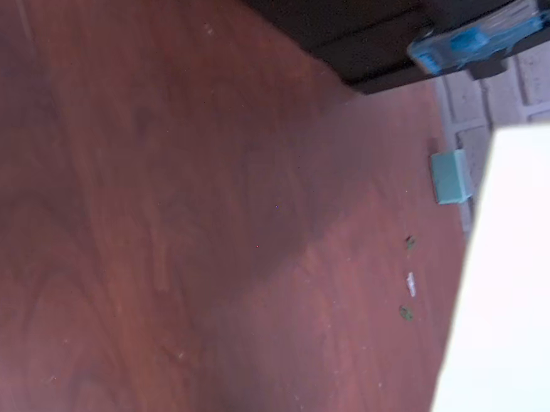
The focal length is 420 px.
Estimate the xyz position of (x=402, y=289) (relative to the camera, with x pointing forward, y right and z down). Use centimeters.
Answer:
(38.9, 11.1, 7.0)

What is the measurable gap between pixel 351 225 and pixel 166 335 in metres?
0.187

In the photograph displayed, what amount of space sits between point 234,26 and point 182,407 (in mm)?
187

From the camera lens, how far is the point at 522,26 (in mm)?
267

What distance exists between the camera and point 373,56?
313 mm

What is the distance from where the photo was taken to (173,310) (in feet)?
0.582

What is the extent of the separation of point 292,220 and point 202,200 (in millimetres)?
76

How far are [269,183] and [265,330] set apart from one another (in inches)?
3.02

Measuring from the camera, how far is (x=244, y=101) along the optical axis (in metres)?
0.237

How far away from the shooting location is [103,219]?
156 mm

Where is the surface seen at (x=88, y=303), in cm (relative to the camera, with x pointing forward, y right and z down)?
(14.7, -6.7, 3.3)

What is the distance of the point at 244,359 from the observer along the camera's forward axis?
0.210 metres

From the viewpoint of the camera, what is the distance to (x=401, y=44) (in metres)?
0.292

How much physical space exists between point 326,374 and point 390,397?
0.100 meters

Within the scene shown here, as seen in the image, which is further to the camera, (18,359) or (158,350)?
(158,350)

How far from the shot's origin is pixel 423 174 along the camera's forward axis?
1.595 feet

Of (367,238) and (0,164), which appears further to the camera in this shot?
(367,238)

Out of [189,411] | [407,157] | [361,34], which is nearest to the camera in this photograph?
[189,411]

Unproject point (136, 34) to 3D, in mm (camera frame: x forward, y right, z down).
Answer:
(180, -62, -71)

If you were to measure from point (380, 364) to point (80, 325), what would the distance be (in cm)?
25.2

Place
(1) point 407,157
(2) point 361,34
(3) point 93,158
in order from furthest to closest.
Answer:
(1) point 407,157 → (2) point 361,34 → (3) point 93,158

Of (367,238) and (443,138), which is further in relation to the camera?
(443,138)

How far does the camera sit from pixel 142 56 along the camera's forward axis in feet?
0.596
